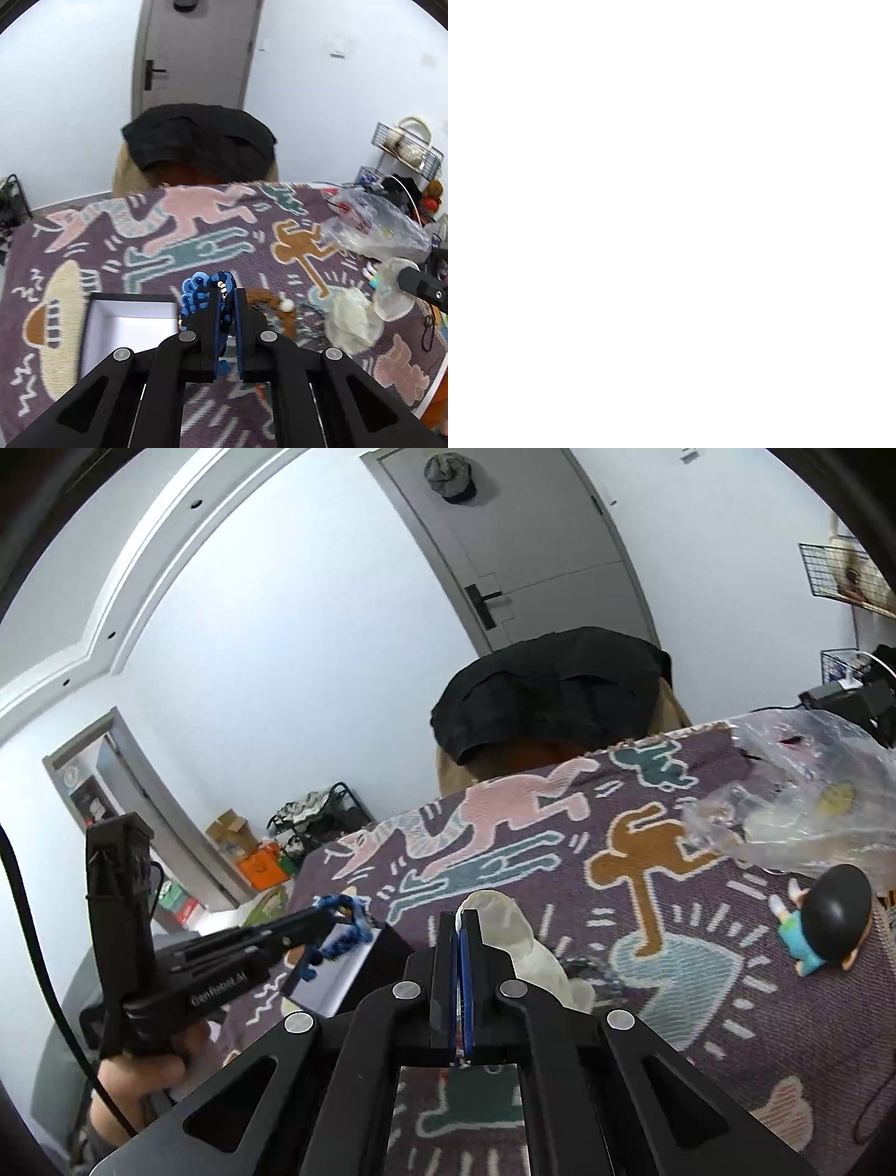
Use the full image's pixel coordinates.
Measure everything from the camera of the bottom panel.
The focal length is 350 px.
Question: What depth would a depth sensor at the camera report for the spot at pixel (331, 923)? Report lengths in centimeters.
Answer: 21.6 cm

Question: Along the viewing direction, how far away is the spot at pixel (644, 589)? Report lengths in centimeters.
Answer: 111.2 cm

Question: What is the distance between the spot at pixel (733, 900) and the spot at pixel (553, 1035), measured point to point? Report lengths in centimeters.
Answer: 27.3 cm

Question: What's the 3D distance the spot at pixel (662, 784) to the spot at pixel (248, 1057)? Report lengths in centimeters.
Answer: 45.4 cm

Question: Next, the distance between the spot at pixel (644, 589) and the spot at pixel (509, 1124). Report lengths in centimeters.
Answer: 183.4 cm

